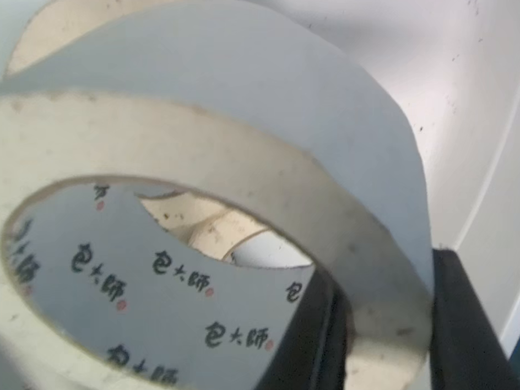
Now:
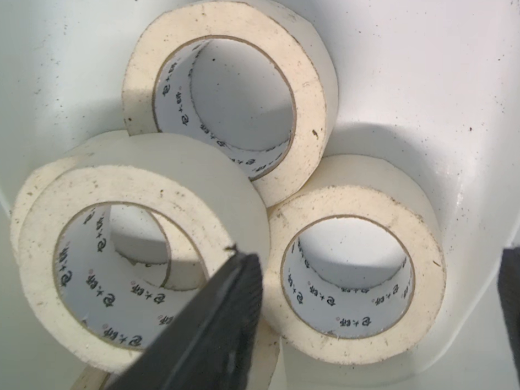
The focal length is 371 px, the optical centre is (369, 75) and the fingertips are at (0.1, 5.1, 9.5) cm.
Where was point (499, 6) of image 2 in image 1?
[457, 5]
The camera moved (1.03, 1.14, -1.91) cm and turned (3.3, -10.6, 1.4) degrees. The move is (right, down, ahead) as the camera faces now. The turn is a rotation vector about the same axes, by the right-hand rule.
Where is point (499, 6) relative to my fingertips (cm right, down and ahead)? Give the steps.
Match in image 1: (457, 5)
Lens distortion: small
With the camera's turn undone = (457, 5) rotated by (-3.3, 10.6, -1.4) degrees = (531, 20)
Shift in x = 531 - 499 = 32 px
Pixels from centre = 531 - 369 = 162 px
Depth = (focal length * move right - pixels from centre * move ahead) / shift = (371 * 1.03 - 162 * (-1.91)) / 32 = (382.13 - (-309.42)) / 32 = 691.55 / 32 = 21.6 cm
Right of the camera ~ 7.6 cm
Down from the camera ~ -3.7 cm
From the fingertips = (right, down, depth) - fingertips = (7.6, -3.7, 21.6) - (0.1, 5.1, 9.5) = (7.5, -8.8, 12.1) cm
If I closed now, would that point be between the fingertips? no
